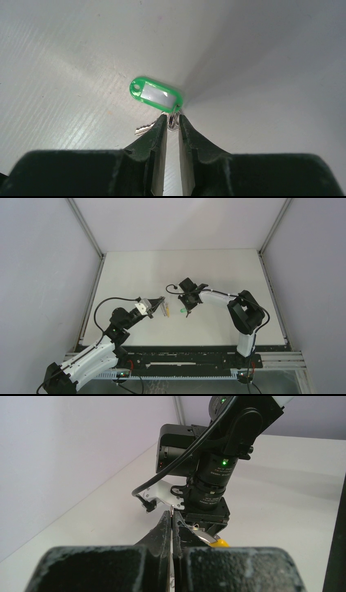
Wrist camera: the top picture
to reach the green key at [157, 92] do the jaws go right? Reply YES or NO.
NO

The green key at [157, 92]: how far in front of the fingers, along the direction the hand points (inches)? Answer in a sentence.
Counting only the direction the gripper points, the green key at [157, 92] is ahead of the jaw tips by 0.9 in.

